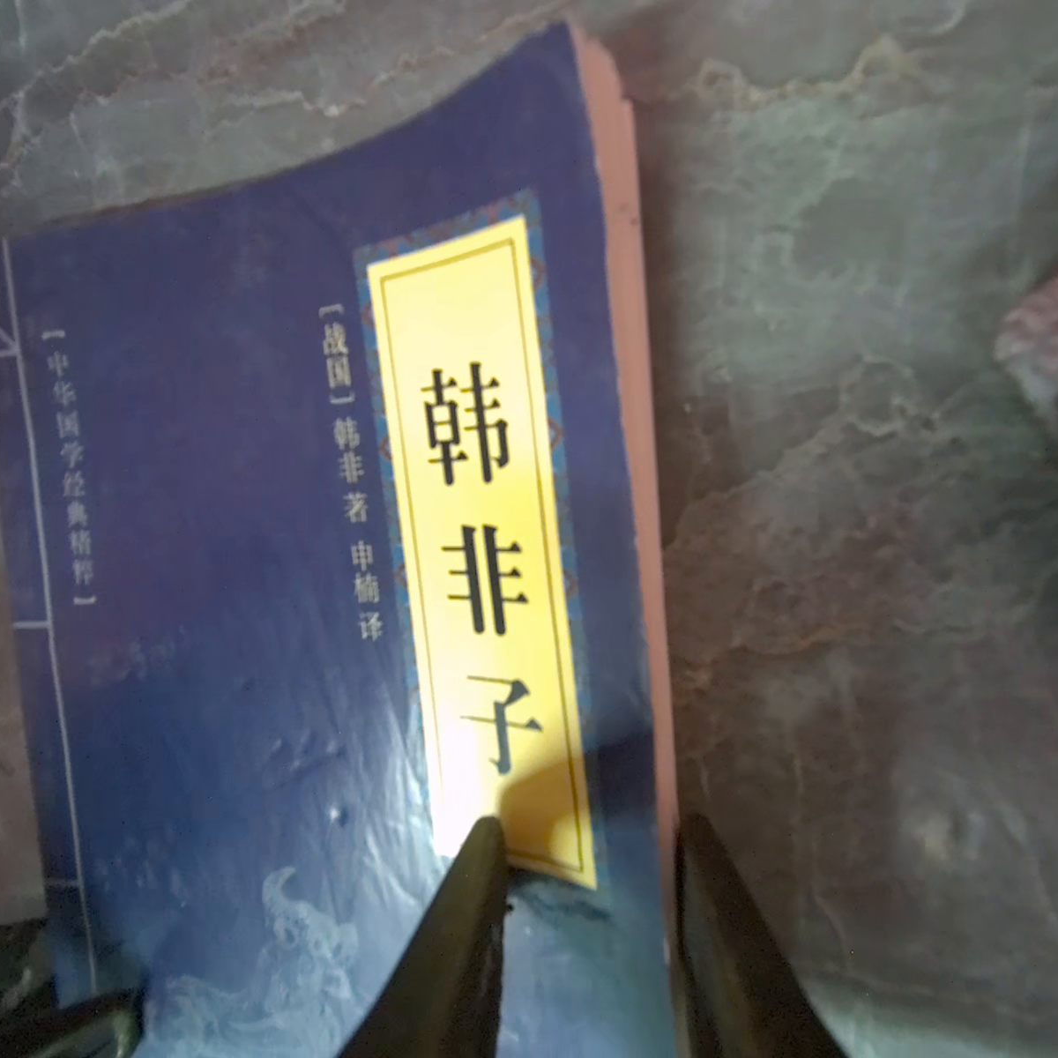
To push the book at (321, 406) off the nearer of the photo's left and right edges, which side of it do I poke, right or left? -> right
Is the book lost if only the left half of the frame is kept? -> no
